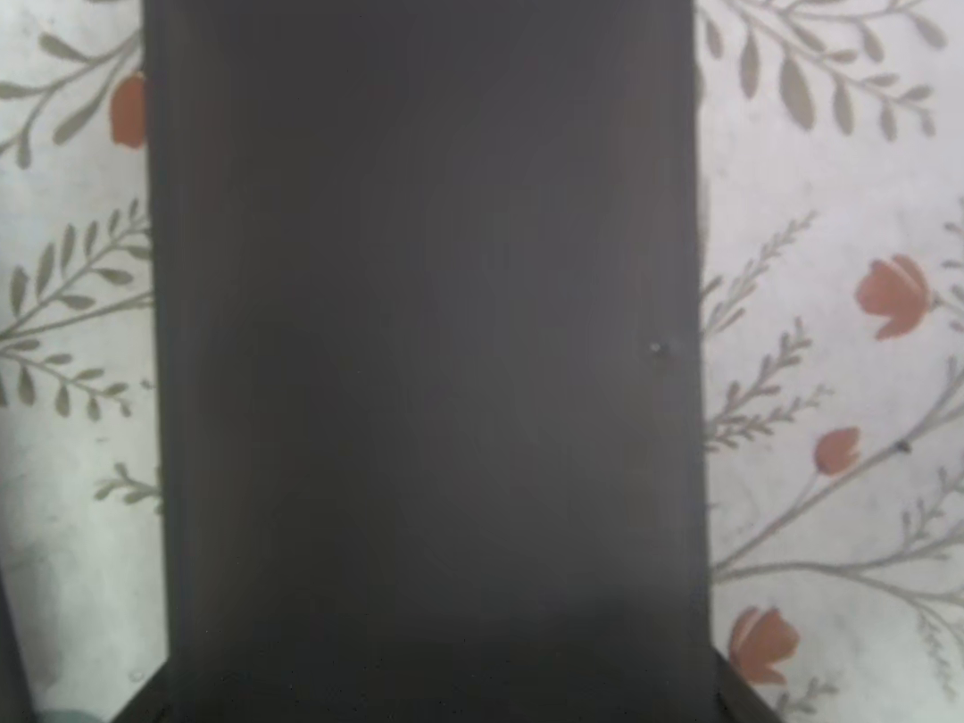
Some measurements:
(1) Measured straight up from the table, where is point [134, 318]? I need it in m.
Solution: 0.000 m
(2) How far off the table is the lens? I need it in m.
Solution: 0.100 m
